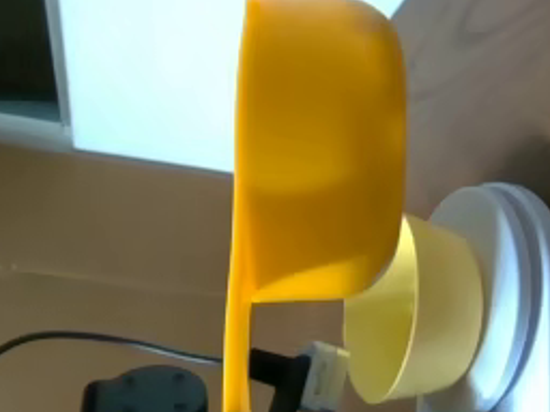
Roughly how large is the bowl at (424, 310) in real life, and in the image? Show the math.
True size ≈ 9.9 cm
Edges: (413, 217), (413, 395)
Size in pixels = 395 - 217 = 178 px
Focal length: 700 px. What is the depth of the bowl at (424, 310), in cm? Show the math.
Distance from the camera = focal length × true size / size in pixels = 700 × 9.9 / 178 = 38.9 cm
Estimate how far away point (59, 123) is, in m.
1.222
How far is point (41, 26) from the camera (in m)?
1.244
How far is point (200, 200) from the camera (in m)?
1.235
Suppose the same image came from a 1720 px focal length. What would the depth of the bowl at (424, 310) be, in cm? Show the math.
Distance from the camera = focal length × true size / size in pixels = 1720 × 9.9 / 178 = 95.7 cm
